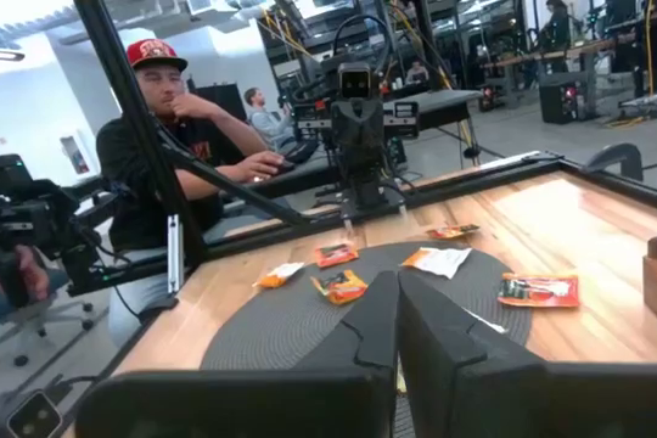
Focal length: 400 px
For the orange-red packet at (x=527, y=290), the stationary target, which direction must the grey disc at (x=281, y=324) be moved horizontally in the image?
Right
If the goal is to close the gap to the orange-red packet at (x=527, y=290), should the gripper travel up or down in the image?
Down
